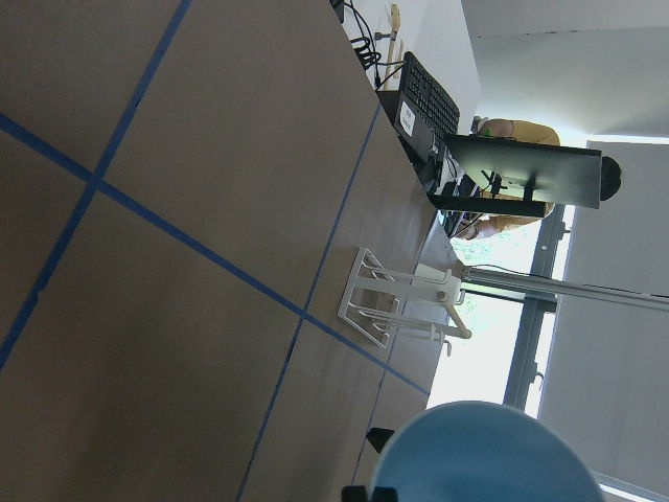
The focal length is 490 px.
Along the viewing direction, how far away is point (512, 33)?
around 2.211 m

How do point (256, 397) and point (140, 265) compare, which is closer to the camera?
point (140, 265)

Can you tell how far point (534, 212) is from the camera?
around 1.223 m

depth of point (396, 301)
around 1.063 m

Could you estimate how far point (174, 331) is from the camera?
around 0.522 m

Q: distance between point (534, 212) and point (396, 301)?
around 0.451 m

